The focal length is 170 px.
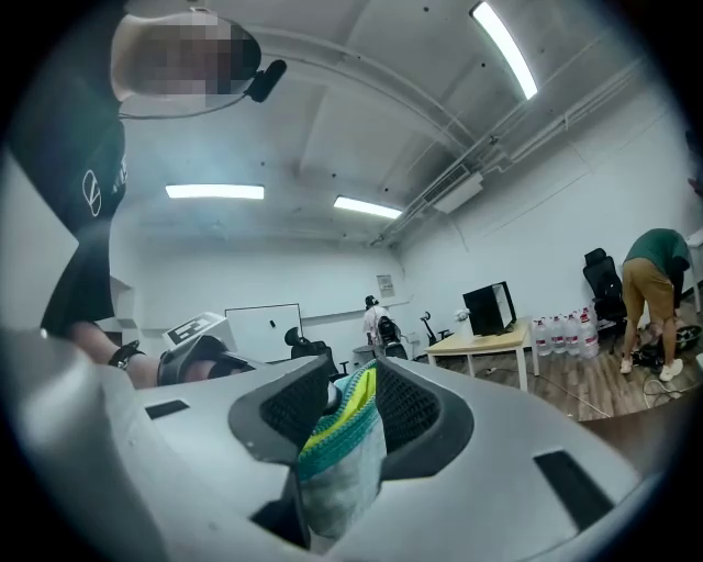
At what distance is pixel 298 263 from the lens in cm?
327.8

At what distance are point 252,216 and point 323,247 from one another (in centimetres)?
160.8

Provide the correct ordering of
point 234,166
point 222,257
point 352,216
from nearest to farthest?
point 234,166, point 222,257, point 352,216

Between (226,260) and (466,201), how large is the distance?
478.7 centimetres

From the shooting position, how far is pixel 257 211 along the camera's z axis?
273.8cm

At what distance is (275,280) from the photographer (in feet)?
9.782

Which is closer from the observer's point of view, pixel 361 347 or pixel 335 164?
pixel 335 164

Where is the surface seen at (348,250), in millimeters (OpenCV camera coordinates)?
(-50, -634, 3898)

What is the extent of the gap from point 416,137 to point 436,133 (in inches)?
12.19

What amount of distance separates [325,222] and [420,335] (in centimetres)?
356.4

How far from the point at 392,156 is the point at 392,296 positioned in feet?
9.884

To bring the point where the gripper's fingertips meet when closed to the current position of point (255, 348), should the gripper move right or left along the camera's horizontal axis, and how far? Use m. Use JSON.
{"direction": "left", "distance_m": 1.508}

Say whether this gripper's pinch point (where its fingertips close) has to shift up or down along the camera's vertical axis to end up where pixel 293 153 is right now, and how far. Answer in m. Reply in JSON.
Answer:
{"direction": "up", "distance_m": 1.816}

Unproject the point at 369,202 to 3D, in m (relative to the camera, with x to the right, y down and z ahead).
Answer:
(0.287, -1.147, 2.399)

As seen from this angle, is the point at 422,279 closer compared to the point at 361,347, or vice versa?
the point at 361,347

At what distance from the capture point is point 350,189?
110.75 inches

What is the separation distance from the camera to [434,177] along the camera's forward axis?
109.80 inches

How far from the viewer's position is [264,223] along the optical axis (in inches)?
118.40

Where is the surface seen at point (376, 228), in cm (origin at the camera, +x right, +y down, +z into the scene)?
(63.6, -122.1, 404.2)

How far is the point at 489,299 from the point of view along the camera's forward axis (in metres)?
1.356

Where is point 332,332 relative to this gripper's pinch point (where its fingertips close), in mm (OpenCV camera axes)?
(-359, 1026, 3062)

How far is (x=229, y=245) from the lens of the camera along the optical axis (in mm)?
2768

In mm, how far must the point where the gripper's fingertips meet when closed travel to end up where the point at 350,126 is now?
2656

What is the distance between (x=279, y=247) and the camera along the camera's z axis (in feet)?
10.535

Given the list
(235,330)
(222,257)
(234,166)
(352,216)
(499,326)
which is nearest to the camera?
(499,326)

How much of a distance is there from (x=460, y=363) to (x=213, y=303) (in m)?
4.563
